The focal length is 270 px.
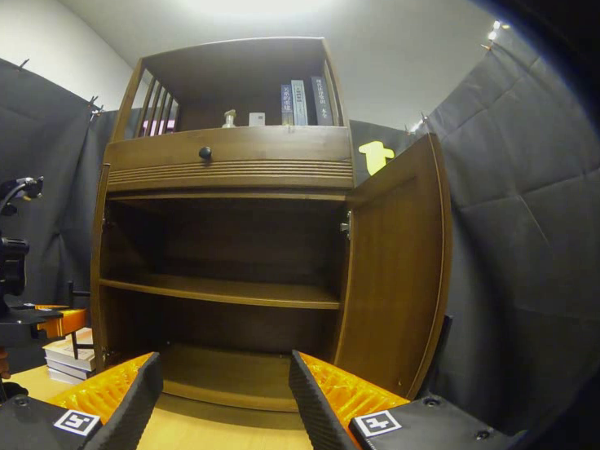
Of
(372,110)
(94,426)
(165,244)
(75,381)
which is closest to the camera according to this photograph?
(94,426)

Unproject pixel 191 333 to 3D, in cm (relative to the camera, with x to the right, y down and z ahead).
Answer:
(-36.0, 43.0, 77.9)

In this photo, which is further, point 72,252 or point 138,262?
point 72,252

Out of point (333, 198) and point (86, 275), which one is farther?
point (86, 275)

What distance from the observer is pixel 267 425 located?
468 mm

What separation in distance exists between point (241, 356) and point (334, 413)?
2.601ft

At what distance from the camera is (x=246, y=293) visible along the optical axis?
50.9cm

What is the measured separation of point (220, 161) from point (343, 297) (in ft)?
1.218

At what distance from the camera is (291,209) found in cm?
59.6

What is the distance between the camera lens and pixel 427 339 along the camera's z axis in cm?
18.4

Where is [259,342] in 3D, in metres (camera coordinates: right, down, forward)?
(-0.119, 0.457, 0.806)

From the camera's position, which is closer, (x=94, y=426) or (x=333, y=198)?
(x=94, y=426)

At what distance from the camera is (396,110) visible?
139.4cm

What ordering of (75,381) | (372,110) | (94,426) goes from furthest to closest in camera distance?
(372,110) → (75,381) → (94,426)

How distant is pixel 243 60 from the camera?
65.9 centimetres

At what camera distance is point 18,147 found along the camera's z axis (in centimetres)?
53.0

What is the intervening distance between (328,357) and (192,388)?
13.22 inches

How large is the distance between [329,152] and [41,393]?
3.130ft

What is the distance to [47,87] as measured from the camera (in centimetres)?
60.4

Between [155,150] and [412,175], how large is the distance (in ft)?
1.609

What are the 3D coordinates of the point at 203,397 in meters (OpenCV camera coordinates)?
(-0.193, 0.451, 0.447)

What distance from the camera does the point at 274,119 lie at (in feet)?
2.674

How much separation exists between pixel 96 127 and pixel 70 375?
1.248 metres
